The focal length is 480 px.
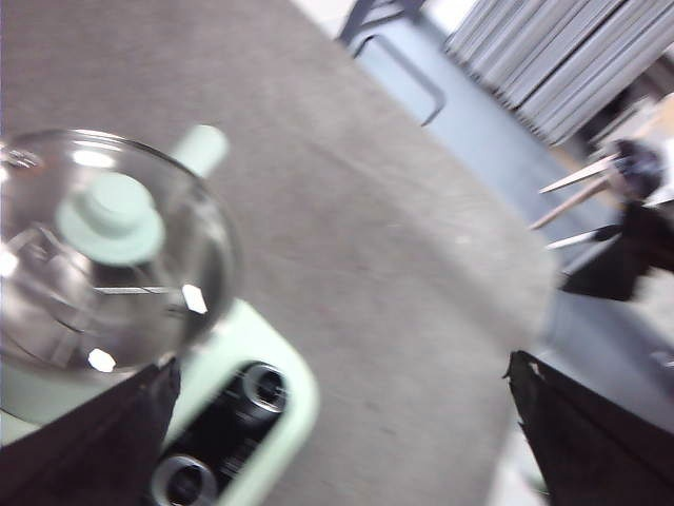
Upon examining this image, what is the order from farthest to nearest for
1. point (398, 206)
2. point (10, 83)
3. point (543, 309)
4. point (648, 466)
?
1. point (543, 309)
2. point (398, 206)
3. point (10, 83)
4. point (648, 466)

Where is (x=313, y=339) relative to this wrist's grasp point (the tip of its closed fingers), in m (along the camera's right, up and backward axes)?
(-0.033, -0.057, -0.356)

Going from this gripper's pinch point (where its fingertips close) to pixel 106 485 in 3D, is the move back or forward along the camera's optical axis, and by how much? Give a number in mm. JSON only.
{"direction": "back", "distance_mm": 31}

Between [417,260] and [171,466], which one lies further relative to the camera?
[417,260]

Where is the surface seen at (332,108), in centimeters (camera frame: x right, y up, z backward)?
(-1.9, 21.7, -71.5)

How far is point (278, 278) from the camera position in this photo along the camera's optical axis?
496 mm

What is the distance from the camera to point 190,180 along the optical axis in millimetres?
327

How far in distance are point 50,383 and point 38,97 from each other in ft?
1.141

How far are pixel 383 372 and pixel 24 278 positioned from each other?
1.115 ft

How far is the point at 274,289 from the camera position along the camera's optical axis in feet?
1.595

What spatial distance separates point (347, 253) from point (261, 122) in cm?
20.5

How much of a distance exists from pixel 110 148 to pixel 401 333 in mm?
357

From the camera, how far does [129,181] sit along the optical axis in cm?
25.0

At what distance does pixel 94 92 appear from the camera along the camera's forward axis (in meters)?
0.502

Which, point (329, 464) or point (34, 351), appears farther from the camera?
point (329, 464)

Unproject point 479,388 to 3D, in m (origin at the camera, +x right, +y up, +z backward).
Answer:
(0.157, -0.158, -0.561)

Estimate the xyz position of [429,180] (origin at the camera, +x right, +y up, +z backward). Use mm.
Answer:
(131, 114, -746)

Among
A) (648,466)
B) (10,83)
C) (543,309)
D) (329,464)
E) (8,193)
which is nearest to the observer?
(648,466)

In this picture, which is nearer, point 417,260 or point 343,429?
point 343,429

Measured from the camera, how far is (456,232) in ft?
2.325

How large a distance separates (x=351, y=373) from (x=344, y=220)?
0.198 metres

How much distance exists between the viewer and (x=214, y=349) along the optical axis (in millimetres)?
359

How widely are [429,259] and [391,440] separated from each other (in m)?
0.257

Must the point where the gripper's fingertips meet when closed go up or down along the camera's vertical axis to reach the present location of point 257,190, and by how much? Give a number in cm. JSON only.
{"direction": "up", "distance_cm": 10.2}

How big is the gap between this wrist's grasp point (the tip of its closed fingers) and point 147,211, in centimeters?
17.3

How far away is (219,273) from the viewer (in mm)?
322

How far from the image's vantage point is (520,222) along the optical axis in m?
0.823
